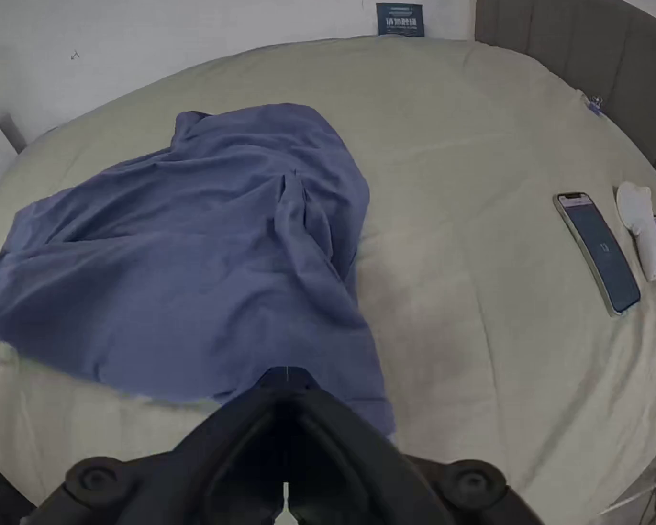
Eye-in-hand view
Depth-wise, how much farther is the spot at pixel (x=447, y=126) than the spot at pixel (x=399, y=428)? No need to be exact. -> About 6 in.
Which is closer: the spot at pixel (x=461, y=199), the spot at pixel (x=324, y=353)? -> The spot at pixel (x=324, y=353).
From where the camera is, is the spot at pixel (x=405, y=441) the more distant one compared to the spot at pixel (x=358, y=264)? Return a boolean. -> False
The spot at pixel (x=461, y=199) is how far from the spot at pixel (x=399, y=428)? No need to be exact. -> About 8 in.
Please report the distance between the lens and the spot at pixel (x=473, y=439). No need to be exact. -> About 5 in.
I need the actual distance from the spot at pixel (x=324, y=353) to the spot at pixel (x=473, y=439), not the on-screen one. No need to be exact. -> About 5 in.
